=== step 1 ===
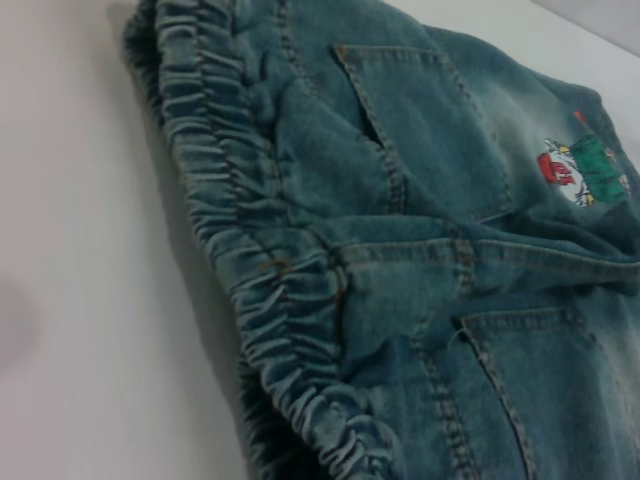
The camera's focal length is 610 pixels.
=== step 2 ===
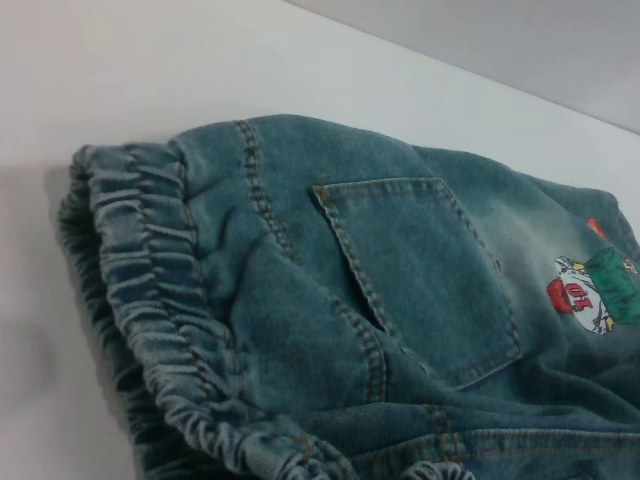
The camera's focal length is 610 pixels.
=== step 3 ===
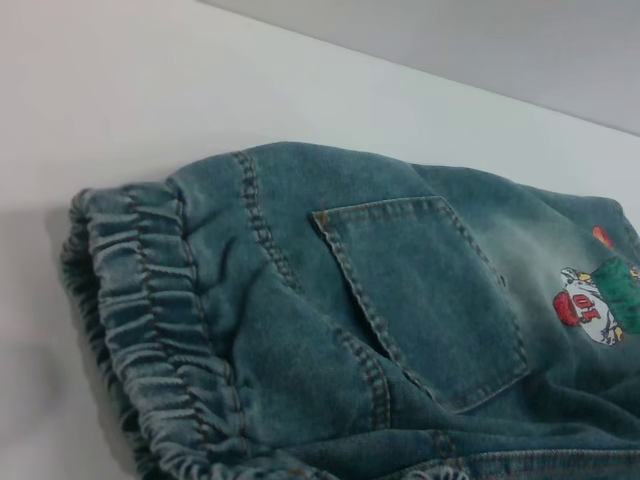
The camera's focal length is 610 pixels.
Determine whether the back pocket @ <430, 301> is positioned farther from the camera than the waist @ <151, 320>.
yes
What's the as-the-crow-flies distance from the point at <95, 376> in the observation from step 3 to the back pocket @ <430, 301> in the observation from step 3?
approximately 18 cm
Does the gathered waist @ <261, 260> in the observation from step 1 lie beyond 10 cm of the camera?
yes
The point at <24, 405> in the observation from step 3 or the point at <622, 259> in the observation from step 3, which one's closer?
the point at <24, 405> in the observation from step 3
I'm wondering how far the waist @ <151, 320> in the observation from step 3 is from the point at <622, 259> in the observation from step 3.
approximately 38 cm
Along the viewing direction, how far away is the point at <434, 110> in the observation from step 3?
approximately 47 cm
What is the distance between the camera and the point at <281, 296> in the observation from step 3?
approximately 25 cm
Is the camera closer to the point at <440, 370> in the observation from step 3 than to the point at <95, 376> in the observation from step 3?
no
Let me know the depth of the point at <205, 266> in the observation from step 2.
approximately 23 cm
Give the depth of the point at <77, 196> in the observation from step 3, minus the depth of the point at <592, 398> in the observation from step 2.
-9 cm
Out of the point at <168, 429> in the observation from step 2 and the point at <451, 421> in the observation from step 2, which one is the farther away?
the point at <451, 421> in the observation from step 2
